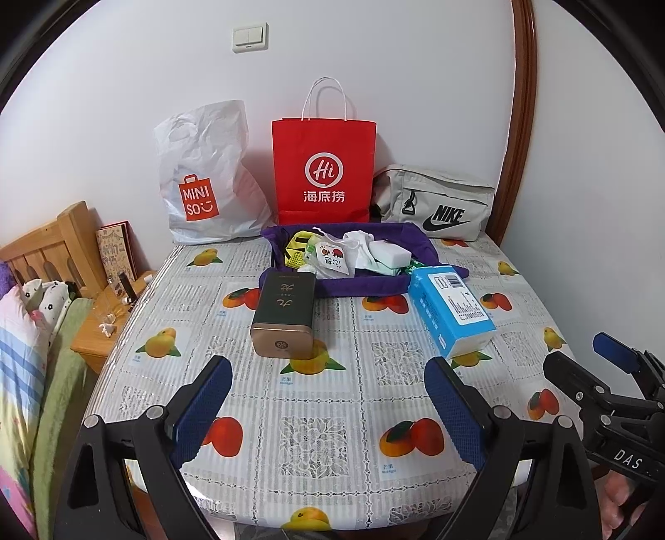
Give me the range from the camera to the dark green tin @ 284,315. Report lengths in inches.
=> ~12.9 inches
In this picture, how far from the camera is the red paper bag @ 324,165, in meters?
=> ~0.525 meters
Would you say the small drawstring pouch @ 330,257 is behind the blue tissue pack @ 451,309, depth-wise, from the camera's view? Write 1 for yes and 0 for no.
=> 1
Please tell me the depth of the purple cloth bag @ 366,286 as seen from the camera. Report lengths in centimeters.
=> ~43.7 centimeters
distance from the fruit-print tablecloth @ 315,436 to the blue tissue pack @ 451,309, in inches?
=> ~10.3 inches
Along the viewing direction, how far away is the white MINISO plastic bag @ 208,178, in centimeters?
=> ~44.0 centimeters
